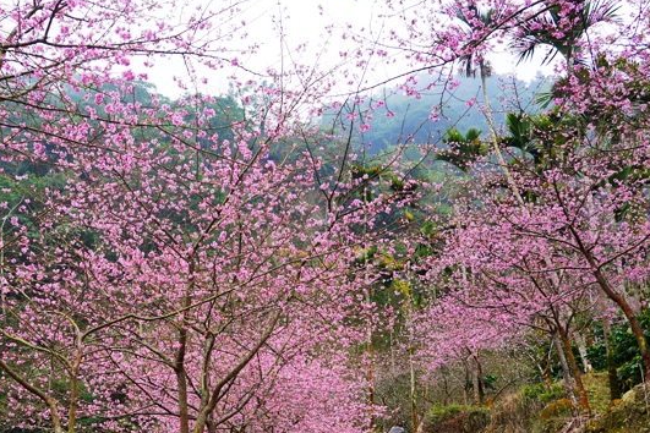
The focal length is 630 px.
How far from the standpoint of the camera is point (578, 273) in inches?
495

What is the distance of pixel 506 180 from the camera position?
13.7 metres

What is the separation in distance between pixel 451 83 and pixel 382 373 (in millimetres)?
20794

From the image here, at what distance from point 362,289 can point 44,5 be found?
14.0 meters

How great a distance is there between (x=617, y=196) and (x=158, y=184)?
894 centimetres

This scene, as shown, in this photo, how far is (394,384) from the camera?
24.6 meters

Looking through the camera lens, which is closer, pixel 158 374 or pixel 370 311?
pixel 158 374

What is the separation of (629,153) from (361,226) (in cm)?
581

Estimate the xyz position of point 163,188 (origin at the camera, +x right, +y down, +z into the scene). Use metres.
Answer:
(-3.27, -0.55, 12.31)

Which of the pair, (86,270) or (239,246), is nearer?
(239,246)

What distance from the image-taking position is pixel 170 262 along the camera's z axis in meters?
10.9

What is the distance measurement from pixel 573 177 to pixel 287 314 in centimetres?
686

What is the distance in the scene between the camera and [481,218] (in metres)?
14.8

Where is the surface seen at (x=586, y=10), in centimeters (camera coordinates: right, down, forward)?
(274, -220, 734)

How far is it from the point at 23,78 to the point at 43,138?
1133 mm

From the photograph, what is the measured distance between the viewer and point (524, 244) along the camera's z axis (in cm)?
1204

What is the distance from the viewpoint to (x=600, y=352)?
49.7 ft

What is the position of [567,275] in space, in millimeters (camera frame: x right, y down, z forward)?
(4485, 1146, 12741)

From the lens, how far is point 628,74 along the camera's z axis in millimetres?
10628

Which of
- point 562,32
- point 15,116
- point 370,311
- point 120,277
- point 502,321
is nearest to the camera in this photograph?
point 562,32

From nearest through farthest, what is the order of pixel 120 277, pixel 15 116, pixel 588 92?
pixel 15 116, pixel 588 92, pixel 120 277

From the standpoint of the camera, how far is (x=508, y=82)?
11405mm

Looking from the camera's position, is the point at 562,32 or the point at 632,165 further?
the point at 632,165
